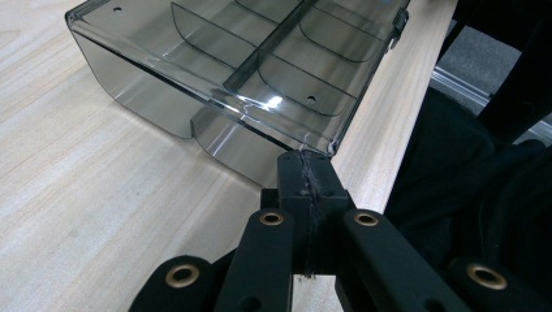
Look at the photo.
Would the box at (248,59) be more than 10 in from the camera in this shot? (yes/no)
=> No
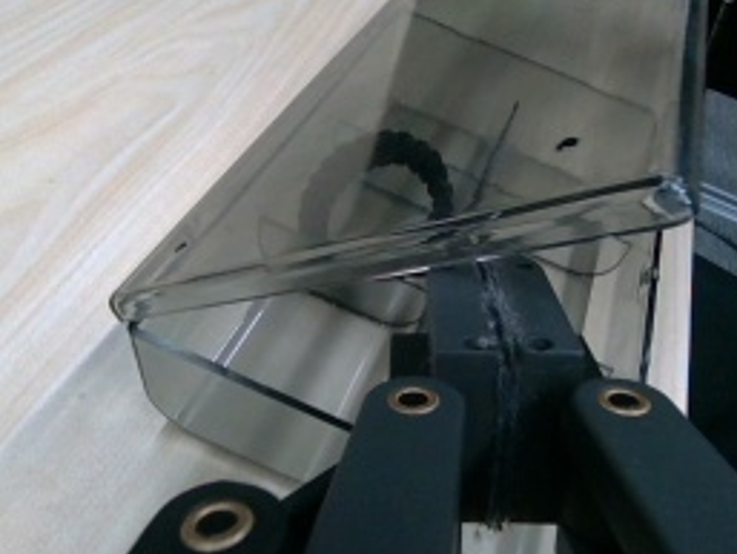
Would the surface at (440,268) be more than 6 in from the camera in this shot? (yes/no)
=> No
